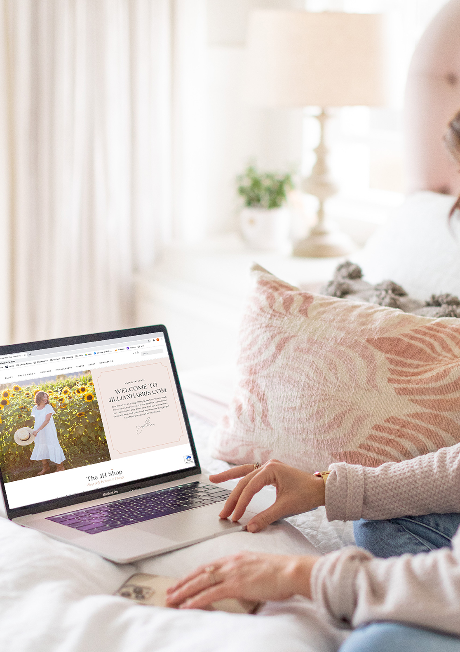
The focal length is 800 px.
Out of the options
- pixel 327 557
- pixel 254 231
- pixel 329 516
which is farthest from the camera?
pixel 254 231

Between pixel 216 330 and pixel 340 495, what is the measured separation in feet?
5.23

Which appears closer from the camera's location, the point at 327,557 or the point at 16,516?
the point at 327,557

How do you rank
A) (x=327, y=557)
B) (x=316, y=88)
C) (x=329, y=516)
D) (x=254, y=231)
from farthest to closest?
(x=254, y=231) > (x=316, y=88) > (x=329, y=516) > (x=327, y=557)

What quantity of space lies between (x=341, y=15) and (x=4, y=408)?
1755 mm

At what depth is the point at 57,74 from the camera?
271cm

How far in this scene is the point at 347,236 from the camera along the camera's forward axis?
290cm

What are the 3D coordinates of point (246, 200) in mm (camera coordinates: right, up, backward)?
(58, 445, -2847)

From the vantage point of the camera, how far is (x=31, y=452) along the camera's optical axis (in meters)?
1.08

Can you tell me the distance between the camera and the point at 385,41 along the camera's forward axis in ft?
7.86

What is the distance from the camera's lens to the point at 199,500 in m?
1.10

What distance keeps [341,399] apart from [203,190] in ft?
6.86

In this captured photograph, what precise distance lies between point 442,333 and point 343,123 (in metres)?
1.98

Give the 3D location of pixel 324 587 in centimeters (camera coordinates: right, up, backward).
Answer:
(9, -25, -76)

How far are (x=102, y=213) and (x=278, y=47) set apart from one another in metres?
0.88

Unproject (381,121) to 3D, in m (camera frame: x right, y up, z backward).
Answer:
(0.55, 0.74, -2.90)

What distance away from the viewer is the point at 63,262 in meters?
2.87

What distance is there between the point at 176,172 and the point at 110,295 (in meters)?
0.54

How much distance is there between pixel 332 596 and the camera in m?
0.75

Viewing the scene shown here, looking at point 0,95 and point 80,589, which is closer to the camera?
point 80,589

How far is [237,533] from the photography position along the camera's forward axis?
99cm

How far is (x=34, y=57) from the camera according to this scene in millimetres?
2707

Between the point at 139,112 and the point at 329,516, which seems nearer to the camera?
the point at 329,516
